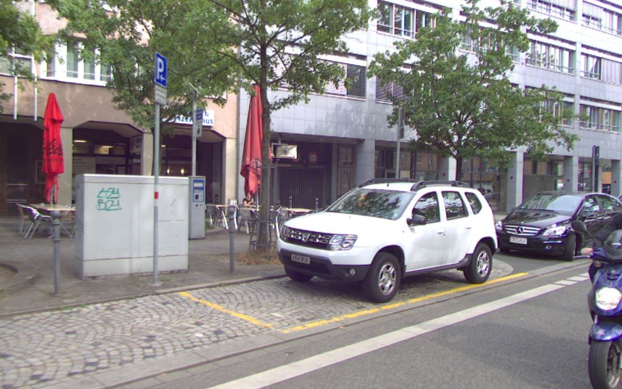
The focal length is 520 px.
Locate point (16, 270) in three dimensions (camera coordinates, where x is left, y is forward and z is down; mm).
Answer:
(4494, 7458, 1128)

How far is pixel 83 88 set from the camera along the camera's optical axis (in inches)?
696

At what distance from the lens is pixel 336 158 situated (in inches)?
1093

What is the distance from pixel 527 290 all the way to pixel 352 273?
3.14 m

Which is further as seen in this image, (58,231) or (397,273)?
(397,273)

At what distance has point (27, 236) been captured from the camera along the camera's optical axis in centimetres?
1211

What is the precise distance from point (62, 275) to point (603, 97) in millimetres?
39548

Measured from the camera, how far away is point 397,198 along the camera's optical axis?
10.1 metres

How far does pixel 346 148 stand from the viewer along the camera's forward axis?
29276 mm

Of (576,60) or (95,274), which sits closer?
(95,274)

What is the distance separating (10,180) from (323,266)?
52.6 feet

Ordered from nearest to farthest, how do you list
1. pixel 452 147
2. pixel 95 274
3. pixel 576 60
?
pixel 95 274
pixel 452 147
pixel 576 60

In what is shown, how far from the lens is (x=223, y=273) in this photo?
27.0 ft

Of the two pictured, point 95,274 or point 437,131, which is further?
point 437,131

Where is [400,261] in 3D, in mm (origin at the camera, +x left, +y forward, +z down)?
(-1231, 7610, 905)

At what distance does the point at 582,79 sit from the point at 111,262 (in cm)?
3640

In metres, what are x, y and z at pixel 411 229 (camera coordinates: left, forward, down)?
(-1.42, 7.83, 0.48)

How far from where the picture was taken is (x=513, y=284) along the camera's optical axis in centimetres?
924

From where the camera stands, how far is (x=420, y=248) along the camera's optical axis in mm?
7979

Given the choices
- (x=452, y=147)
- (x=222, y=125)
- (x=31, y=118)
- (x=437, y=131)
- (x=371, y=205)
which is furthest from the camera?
(x=452, y=147)

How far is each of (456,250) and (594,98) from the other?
33755 millimetres

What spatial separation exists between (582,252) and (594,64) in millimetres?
37538

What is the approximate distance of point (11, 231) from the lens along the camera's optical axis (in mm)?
13178
